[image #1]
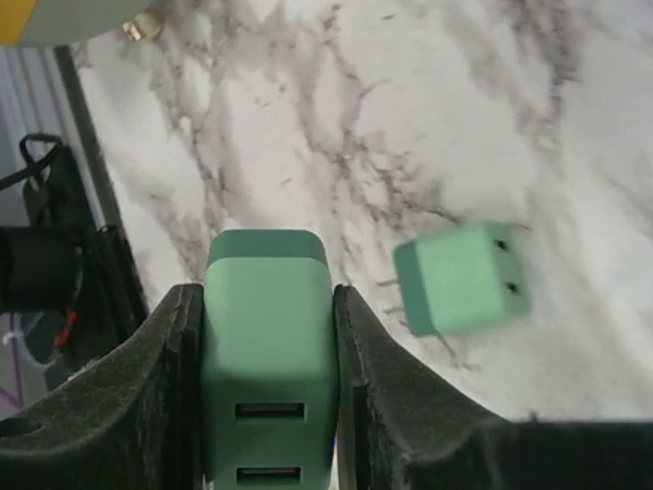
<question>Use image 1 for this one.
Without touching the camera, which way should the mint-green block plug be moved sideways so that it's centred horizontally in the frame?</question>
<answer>left</answer>
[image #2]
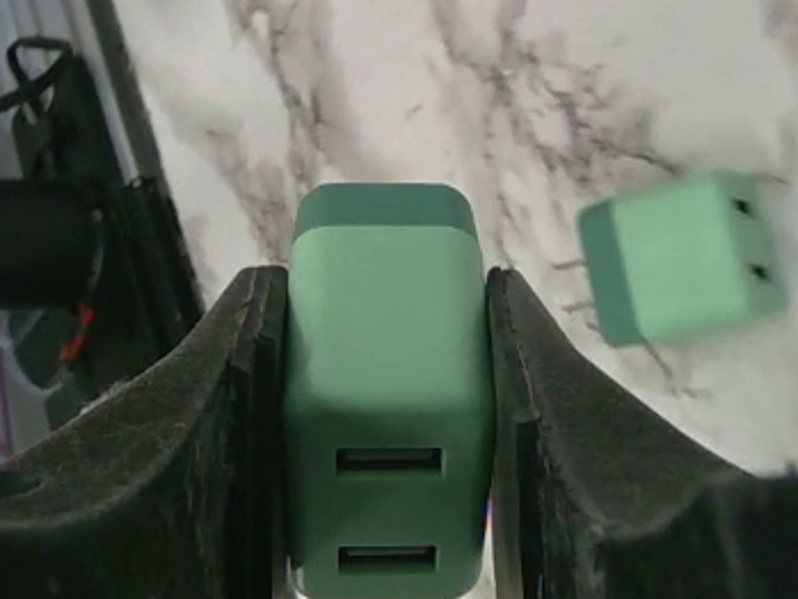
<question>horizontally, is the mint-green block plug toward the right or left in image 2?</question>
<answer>right</answer>
